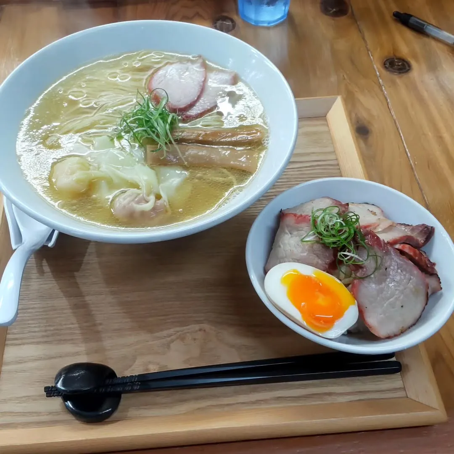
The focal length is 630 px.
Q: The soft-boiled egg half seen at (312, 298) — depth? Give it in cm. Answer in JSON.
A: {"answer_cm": 36.0}
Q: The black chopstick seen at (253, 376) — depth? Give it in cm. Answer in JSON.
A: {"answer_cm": 36.1}
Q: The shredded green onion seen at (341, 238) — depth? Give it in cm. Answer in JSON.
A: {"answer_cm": 37.4}
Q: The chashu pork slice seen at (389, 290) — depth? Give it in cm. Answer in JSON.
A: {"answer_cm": 36.7}
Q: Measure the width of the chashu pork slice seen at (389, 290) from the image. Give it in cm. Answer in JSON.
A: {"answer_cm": 4.3}
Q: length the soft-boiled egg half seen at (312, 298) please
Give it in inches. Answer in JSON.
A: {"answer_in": 2.2}
